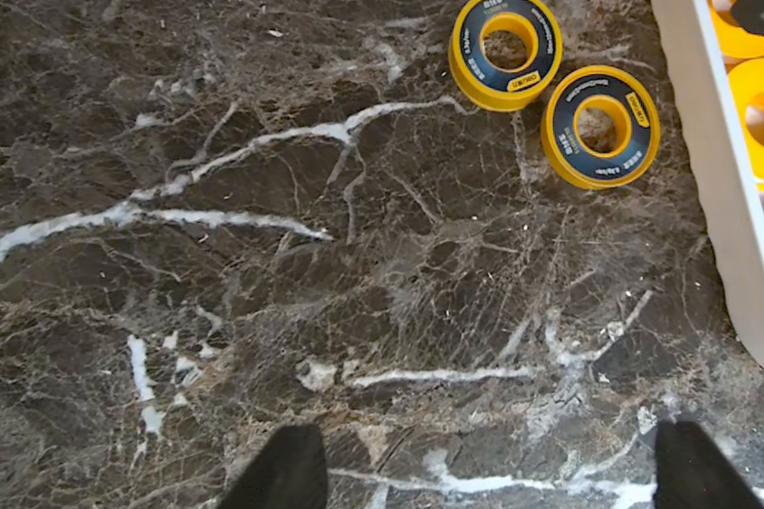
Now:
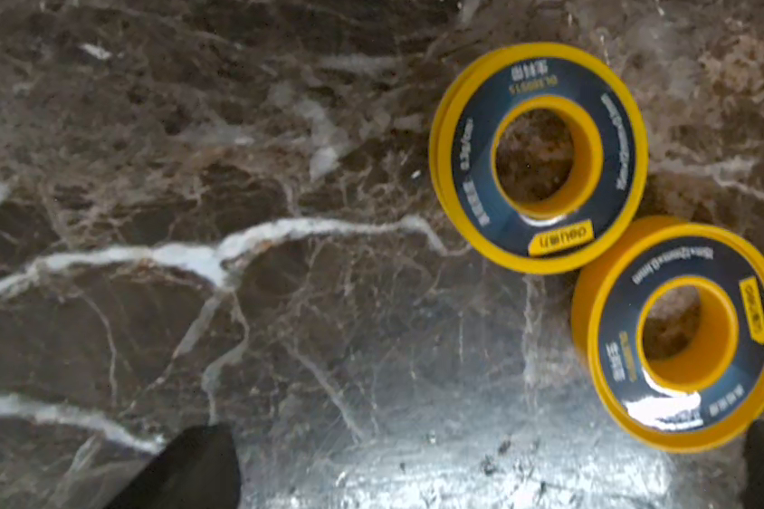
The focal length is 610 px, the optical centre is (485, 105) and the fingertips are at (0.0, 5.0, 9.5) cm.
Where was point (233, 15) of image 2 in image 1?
[340, 8]
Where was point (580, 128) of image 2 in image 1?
[524, 28]
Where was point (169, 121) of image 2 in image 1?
[314, 62]
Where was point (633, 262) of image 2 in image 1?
[565, 90]
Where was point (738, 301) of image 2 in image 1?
[627, 106]
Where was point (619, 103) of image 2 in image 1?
[541, 11]
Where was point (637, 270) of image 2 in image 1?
[568, 94]
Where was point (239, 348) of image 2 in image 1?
[361, 175]
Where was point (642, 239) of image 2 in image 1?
[567, 77]
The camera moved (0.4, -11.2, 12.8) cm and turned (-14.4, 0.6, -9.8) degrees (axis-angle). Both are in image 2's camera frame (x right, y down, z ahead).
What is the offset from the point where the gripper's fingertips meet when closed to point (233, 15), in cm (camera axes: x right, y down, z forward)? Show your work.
Same point in image 1: (340, 8)
Lens distortion: small
Without the rotation = (340, 8) rotated by (14.4, -0.6, 9.8) degrees = (355, -186)
Shift in y = -186 − 15 = -201 px
Pixels from centre = -186 − 105 = -291 px
Depth = (focal length × move down − pixels from centre × move ahead) / shift = (610 × (-11.2) − (-291) × 12.8) / (-201) = (-6832 − (-3724.8)) / (-201) = -3107.2 / (-201) = 15.5 cm
Right of the camera ≈ -6.4 cm
Down from the camera ≈ -2.1 cm
From the fingertips = (right, down, depth) − fingertips = (-6.4, -2.1, 15.5) − (0.0, 5.0, 9.5) = (-6.4, -7.1, 6.0) cm
Is that point where the fingertips would close? no
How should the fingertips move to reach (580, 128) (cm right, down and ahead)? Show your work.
Same point in image 1: (524, 28)
Lens distortion: small
Without the rotation = (524, 28) rotated by (14.4, -0.6, 9.8) degrees = (547, -128)
Shift in y = -128 − 128 = -256 px
Pixels from centre = -128 − 105 = -233 px
Depth = (focal length × move down − pixels from centre × move ahead) / shift = (610 × (-11.2) − (-233) × 12.8) / (-256) = (-6832 − (-2982.4)) / (-256) = -3849.6 / (-256) = 15.0 cm
Right of the camera = (x − centre x) × depth / focal length = (580 − 485) × 15.0 / 610 = 2.3 cm
Down from the camera = (y − centre y) × depth / focal length = (128 − 105) × 15.0 / 610 = 0.6 cm
From the fingertips = (right, down, depth) − fingertips = (2.3, 0.6, 15.0) − (0.0, 5.0, 9.5) = (2.3, -4.4, 5.5) cm
Is that point where the fingertips would close? no
